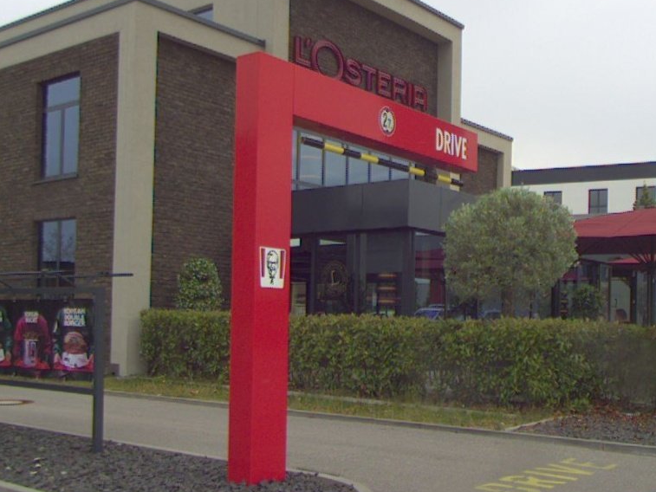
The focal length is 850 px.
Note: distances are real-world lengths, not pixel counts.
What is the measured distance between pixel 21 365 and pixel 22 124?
10943mm

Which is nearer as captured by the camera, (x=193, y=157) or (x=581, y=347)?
(x=581, y=347)

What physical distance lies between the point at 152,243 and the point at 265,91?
10.8 meters

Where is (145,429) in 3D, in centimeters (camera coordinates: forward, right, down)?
(961, -207, 200)

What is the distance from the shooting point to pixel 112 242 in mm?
16597

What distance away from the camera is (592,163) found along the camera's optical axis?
251 ft

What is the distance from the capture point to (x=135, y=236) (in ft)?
54.4

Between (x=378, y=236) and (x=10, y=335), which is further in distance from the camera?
(x=378, y=236)

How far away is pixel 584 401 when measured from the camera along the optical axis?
37.8 feet

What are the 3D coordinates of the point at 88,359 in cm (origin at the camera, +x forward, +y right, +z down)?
(831, -232, 107)

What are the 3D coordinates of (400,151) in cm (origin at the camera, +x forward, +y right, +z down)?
(825, 70, -87)

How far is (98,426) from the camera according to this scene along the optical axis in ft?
31.4

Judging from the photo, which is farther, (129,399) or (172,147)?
(172,147)

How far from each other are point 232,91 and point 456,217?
6542mm

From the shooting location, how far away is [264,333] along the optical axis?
661cm

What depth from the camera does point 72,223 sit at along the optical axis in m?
17.5

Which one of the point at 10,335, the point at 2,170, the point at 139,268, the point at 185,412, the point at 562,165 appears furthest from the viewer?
the point at 562,165

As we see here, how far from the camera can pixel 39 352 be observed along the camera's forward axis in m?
8.78

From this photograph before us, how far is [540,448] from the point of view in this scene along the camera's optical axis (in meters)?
8.33

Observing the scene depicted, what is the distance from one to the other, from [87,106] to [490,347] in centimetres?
998

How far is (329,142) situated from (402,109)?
3.45 feet

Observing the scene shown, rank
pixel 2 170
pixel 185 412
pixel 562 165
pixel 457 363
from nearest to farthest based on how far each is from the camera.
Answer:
pixel 185 412 < pixel 457 363 < pixel 2 170 < pixel 562 165

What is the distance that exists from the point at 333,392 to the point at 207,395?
185 cm
